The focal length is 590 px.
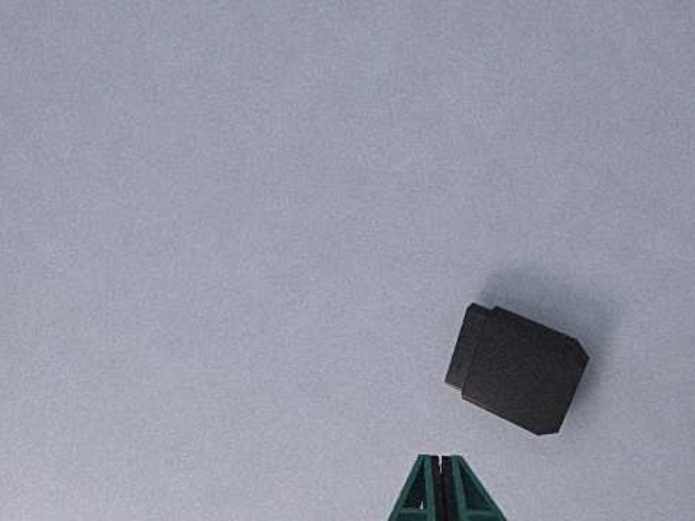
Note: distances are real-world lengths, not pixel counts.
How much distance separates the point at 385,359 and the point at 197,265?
10.5 cm

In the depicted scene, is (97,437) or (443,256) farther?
(97,437)

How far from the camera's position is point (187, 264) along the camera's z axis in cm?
29.2

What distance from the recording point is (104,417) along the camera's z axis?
364mm

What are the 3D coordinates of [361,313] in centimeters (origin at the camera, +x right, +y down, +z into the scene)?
(0.6, 2.2, 24.5)

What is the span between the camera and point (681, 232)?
0.571 feet

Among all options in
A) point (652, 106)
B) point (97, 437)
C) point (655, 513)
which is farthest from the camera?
point (97, 437)

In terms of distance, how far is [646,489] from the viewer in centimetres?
20.1

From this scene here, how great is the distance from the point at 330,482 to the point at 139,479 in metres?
0.144

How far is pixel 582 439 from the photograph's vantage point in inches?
8.20

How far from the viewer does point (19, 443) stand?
16.80 inches

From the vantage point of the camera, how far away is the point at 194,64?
0.843ft

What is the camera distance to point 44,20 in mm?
299

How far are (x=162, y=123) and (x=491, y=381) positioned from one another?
0.184m

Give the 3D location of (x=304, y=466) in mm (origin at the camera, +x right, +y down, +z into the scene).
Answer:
(-20, 99, 286)

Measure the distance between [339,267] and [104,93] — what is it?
146 mm

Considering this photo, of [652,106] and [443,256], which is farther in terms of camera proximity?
[443,256]
